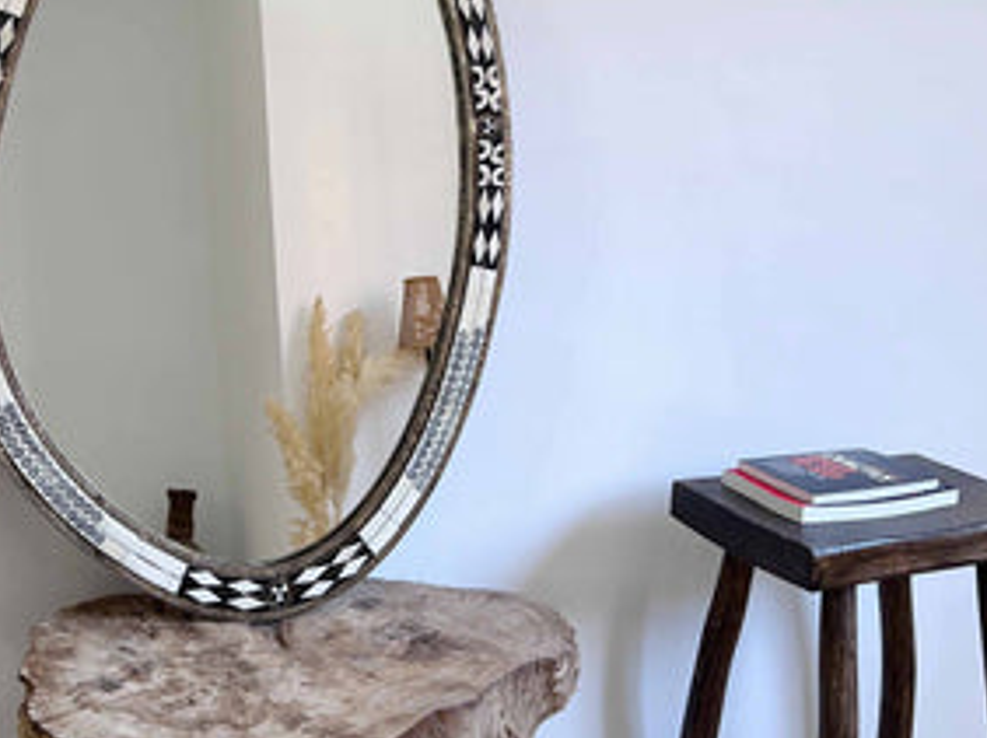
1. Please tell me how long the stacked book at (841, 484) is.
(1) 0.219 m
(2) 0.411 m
(1)
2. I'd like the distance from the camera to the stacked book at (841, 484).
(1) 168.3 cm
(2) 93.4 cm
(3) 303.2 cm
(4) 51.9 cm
(1)
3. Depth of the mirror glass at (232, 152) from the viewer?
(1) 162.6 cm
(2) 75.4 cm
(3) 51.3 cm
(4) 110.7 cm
(1)
